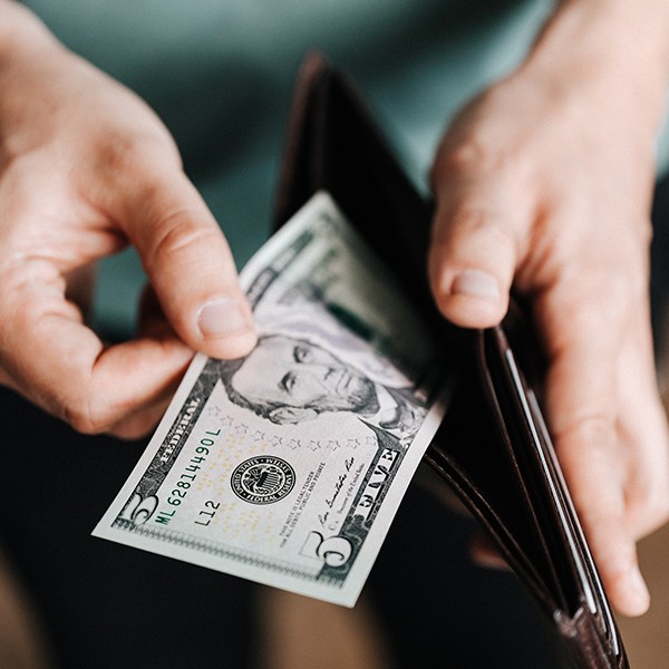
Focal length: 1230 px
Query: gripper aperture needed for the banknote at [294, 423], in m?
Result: 0.062 metres
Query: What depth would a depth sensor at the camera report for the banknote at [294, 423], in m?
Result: 0.312 metres
